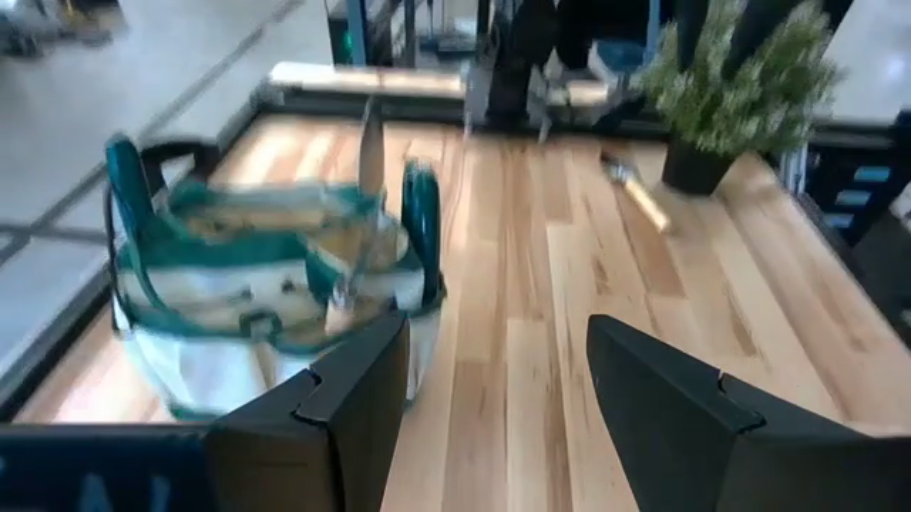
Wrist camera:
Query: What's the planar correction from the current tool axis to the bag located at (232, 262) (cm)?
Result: left: 15.2 cm, down: 4.4 cm
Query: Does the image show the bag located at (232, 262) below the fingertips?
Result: no
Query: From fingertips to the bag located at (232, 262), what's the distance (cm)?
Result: 23.4 cm
